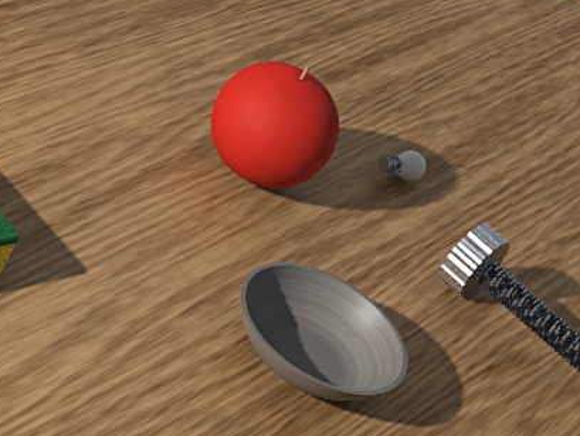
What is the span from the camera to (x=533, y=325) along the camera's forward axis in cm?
129.2

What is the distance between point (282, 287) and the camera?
1.202 m

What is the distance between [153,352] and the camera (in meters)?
1.125

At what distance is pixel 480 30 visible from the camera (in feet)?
5.435

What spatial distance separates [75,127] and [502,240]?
0.286 metres

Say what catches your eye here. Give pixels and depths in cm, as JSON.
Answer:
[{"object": "bowl", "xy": [321, 333], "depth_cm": 120.7}, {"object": "bolt", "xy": [488, 273], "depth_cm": 130.6}, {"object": "bulb", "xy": [404, 165], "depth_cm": 139.0}]

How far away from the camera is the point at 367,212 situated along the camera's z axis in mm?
1349

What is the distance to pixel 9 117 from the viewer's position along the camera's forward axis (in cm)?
123.8

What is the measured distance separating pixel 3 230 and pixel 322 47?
0.465 m

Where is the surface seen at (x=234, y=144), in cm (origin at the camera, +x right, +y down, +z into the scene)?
(-3.5, -4.7, 127.1)

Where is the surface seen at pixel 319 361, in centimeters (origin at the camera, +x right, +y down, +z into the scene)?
(1.8, 8.5, 118.4)

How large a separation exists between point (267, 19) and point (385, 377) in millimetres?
408

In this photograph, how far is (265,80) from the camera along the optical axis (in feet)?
4.172

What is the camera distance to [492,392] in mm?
1251
